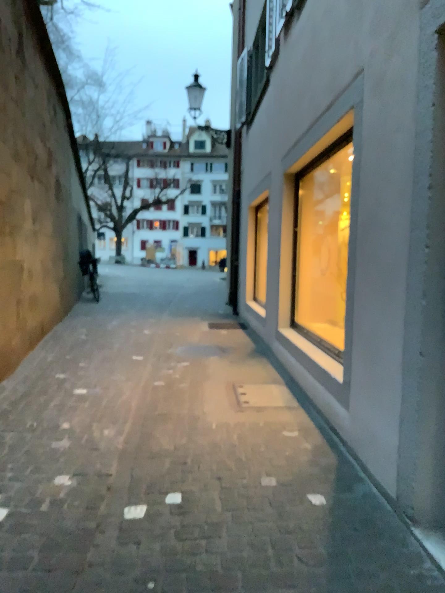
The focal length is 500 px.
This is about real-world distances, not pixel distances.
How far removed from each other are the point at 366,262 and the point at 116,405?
2.16m

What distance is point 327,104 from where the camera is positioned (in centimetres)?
355

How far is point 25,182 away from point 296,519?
163 inches

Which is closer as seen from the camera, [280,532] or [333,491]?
[280,532]

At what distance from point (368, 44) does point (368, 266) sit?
1.19 metres

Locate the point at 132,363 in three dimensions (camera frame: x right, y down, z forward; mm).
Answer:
(-879, 724, 4902)

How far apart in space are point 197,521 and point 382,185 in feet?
6.01

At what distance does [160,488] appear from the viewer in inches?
99.6

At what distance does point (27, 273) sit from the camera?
4.98 meters

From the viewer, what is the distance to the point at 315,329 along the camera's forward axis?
15.1ft

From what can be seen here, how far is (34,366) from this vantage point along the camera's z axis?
4.67 m

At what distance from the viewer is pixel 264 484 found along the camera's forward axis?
2.56 metres

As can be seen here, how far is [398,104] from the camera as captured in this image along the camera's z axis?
7.54 feet

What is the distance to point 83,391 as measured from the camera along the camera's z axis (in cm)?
405

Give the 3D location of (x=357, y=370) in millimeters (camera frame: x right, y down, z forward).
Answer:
(763, 455, 2814)

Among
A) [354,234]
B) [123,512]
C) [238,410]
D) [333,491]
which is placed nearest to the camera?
[123,512]

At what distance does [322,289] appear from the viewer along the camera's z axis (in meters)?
4.49

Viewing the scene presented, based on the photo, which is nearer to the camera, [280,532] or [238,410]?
[280,532]

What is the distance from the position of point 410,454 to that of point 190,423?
1654 mm

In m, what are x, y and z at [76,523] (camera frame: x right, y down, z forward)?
(-0.64, 1.03, 2.21)

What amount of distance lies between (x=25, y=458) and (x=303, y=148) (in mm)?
3166

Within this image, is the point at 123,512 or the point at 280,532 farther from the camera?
the point at 123,512

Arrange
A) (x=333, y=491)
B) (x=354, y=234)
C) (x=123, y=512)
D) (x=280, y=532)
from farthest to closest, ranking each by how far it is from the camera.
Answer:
(x=354, y=234) > (x=333, y=491) > (x=123, y=512) > (x=280, y=532)
